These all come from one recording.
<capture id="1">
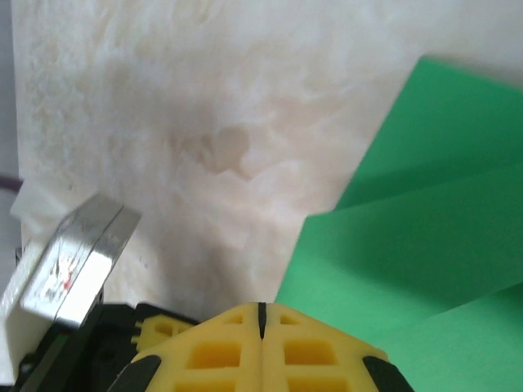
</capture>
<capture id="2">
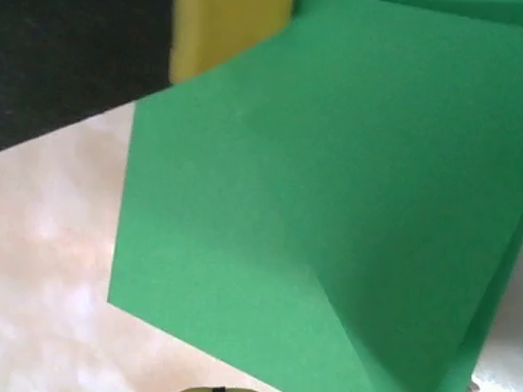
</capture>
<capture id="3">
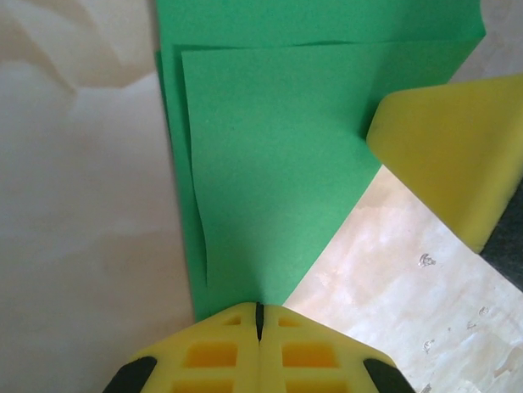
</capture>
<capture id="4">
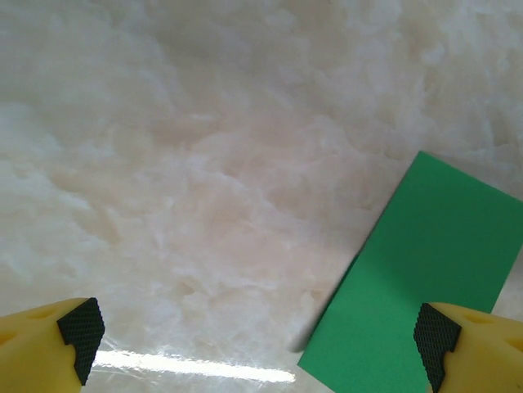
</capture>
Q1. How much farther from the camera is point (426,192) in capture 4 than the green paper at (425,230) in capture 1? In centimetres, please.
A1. 15.5 cm.

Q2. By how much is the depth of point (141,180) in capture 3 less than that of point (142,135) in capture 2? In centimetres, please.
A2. 7.5 cm.

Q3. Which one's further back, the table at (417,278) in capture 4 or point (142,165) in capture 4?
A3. The table at (417,278) in capture 4.

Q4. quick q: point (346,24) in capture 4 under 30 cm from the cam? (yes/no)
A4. Yes.

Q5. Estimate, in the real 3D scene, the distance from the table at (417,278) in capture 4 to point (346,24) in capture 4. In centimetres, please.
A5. 19.3 cm.

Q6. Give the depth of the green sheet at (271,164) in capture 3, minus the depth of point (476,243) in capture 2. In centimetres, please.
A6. -3.1 cm.

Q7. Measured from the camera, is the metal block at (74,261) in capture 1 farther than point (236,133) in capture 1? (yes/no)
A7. No.

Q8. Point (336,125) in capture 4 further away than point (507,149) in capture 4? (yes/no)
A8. No.

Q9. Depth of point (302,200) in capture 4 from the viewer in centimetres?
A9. 22.6 cm.

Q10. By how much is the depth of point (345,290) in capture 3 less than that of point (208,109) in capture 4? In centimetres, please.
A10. 8.7 cm.

